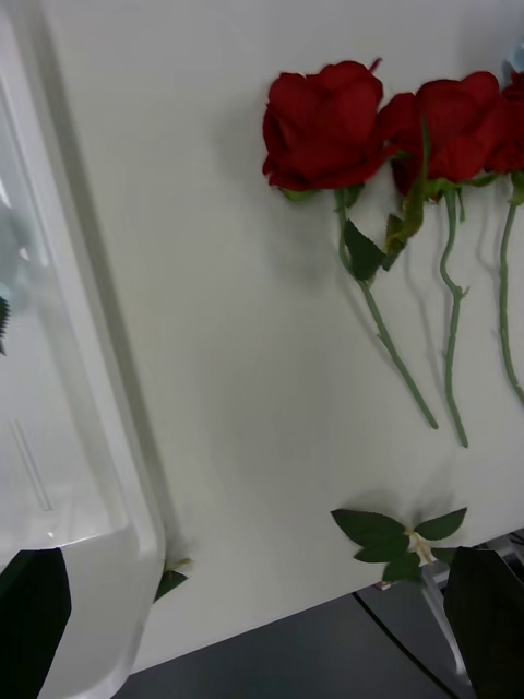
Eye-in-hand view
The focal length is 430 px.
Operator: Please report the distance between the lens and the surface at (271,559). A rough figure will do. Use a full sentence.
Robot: The range from the camera to the surface at (271,559) is 39 centimetres.
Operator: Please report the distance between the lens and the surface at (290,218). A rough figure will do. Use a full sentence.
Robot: The range from the camera to the surface at (290,218) is 30 centimetres.
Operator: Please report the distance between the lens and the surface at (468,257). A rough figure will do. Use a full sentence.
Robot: The range from the camera to the surface at (468,257) is 35 centimetres.
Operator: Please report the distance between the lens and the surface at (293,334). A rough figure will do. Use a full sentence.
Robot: The range from the camera to the surface at (293,334) is 33 centimetres.
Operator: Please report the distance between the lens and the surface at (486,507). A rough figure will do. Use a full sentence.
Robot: The range from the camera to the surface at (486,507) is 45 centimetres.
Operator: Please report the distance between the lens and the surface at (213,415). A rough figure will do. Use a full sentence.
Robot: The range from the camera to the surface at (213,415) is 33 centimetres.
